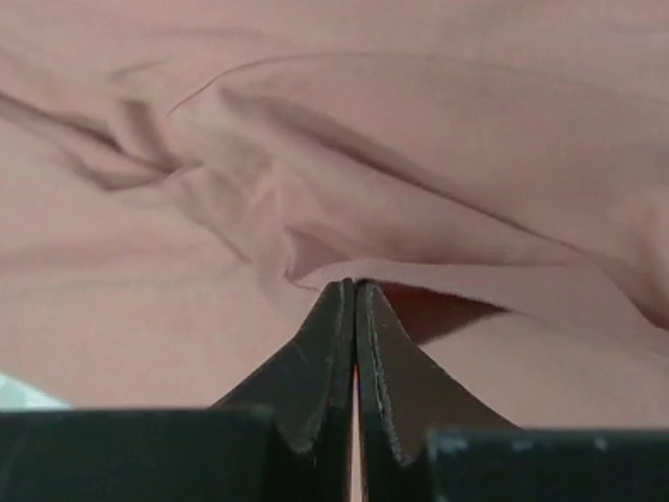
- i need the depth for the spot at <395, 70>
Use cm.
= 19.7
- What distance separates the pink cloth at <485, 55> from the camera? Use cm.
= 18.7
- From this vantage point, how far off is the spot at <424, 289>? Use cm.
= 22.2
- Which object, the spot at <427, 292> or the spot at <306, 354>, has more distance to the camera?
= spot at <427, 292>
